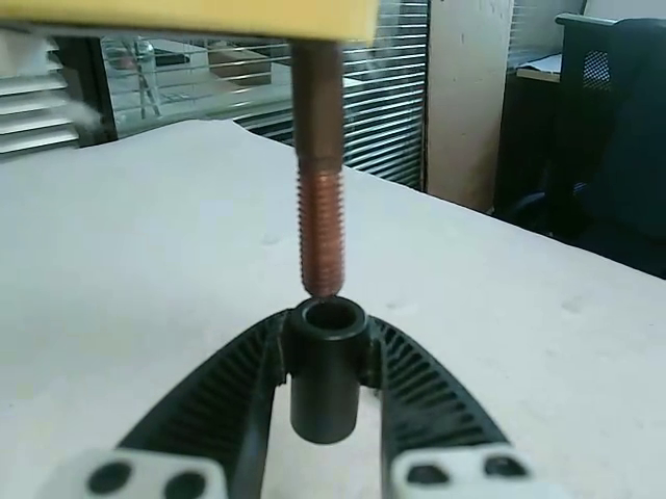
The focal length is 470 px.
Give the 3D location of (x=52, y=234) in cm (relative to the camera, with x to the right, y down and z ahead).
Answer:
(-27.5, -1.5, 44.5)

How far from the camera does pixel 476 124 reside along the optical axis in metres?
1.789

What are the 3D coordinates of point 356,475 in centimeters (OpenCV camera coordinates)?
(0.6, 11.2, 23.4)

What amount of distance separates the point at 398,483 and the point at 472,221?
1.459 ft

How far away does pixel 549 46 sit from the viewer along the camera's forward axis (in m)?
1.820

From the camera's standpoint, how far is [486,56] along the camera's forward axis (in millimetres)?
1668

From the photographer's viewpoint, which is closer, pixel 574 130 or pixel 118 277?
pixel 118 277

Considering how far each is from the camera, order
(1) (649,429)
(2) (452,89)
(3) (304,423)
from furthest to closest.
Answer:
(2) (452,89), (1) (649,429), (3) (304,423)

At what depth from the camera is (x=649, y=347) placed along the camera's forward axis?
322 millimetres

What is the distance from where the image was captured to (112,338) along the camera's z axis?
1.051 feet

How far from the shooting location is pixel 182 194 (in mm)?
539

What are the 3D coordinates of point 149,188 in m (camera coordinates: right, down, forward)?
(-0.228, -0.072, 0.552)

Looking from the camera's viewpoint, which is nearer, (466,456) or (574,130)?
(466,456)

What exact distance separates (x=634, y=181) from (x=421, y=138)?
45.19 inches

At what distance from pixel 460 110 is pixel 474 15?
313 mm

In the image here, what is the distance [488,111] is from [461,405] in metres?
1.860

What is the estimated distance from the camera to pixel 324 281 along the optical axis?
0.121m

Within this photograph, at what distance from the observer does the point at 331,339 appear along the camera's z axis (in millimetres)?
117

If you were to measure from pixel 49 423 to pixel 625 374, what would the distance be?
13.46 inches

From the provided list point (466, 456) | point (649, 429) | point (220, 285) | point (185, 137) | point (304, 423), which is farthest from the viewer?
point (185, 137)

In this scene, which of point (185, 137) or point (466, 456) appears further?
point (185, 137)

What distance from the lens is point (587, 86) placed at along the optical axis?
2.350 ft

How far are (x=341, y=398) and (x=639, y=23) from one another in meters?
0.677
